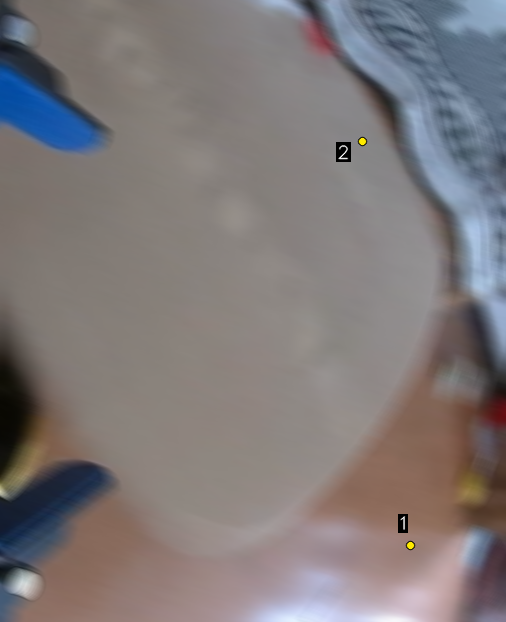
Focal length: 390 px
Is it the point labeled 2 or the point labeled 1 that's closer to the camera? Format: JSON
{"result": "point labeled 2"}

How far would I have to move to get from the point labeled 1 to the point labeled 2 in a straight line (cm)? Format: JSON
{"result_cm": 130.7}

